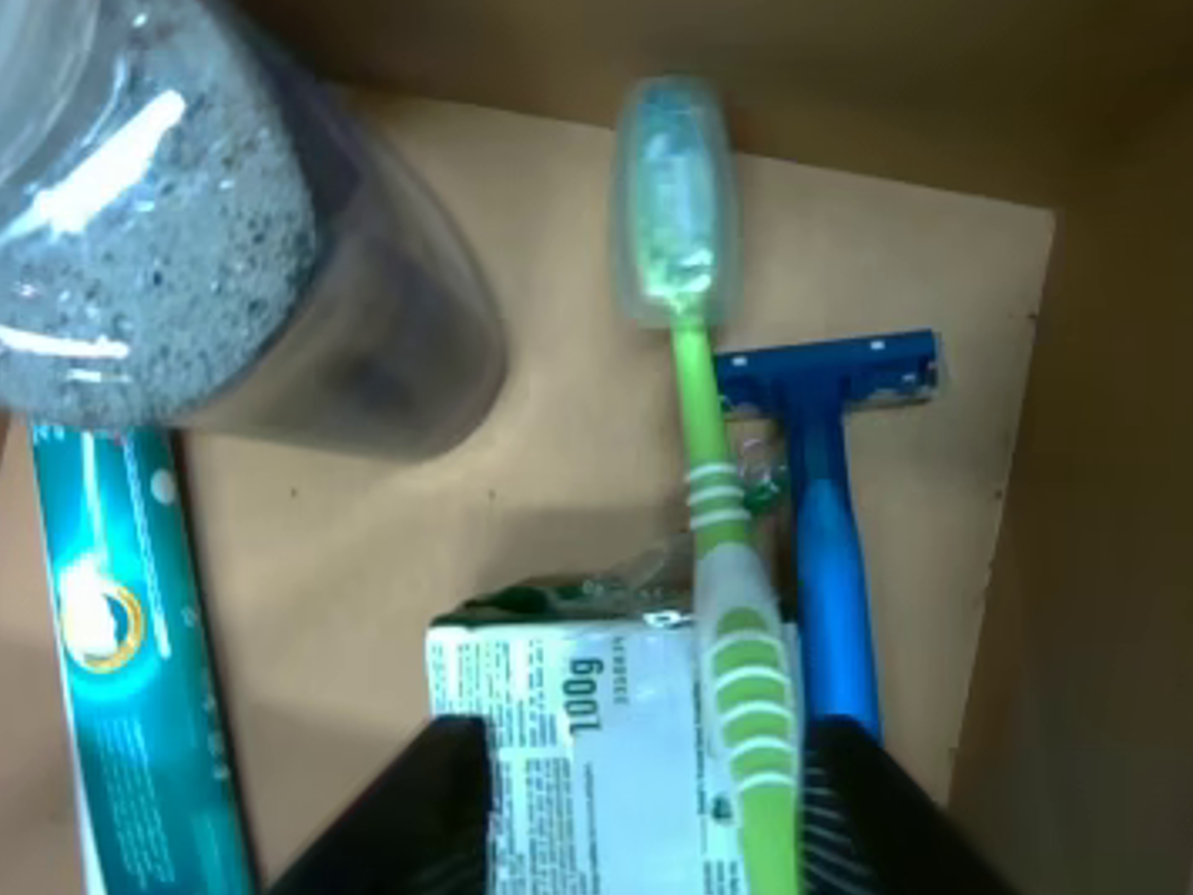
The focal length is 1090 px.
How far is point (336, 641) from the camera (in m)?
0.193
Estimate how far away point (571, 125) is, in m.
0.199
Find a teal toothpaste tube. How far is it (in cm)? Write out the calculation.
Position in the image: (135, 655)
Edges: (69, 710), (219, 692)
Apparent size = sqrt((219 - 69)^2 + (710 - 692)^2) = 151 px
Real size ≈ 2.4 cm
Distance from the camera = focal length * real size / apparent size = 1090 * 2.4 / 151 = 17.3 cm
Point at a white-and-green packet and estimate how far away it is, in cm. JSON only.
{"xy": [588, 792], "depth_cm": 15.8}
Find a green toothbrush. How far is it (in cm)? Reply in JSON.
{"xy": [705, 454], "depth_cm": 16.6}
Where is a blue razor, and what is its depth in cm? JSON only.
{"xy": [832, 504], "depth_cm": 17.0}
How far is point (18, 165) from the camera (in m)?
0.088
